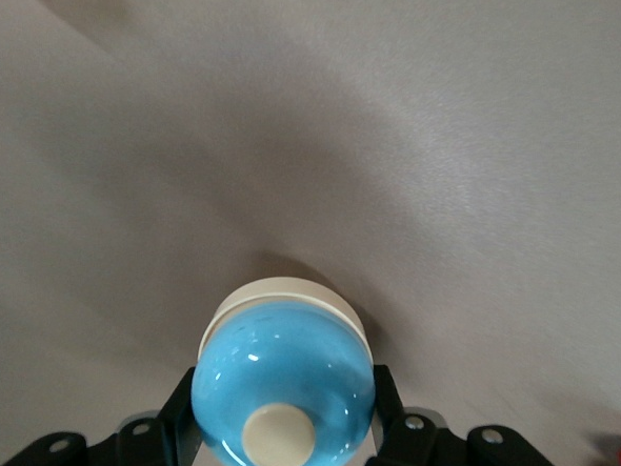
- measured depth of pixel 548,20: 13.6 cm
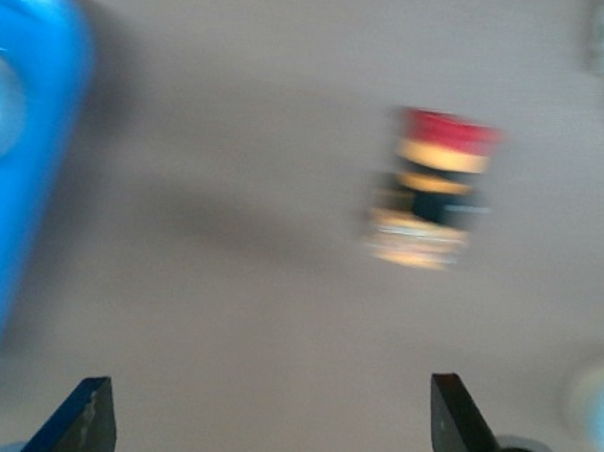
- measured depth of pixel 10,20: 27.7 cm
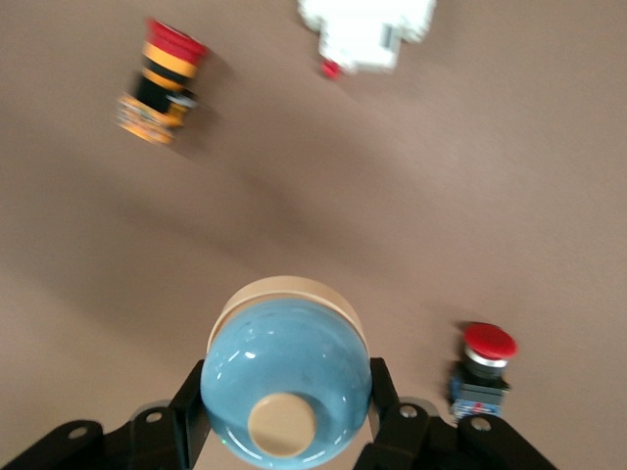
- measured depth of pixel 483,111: 26.3 cm
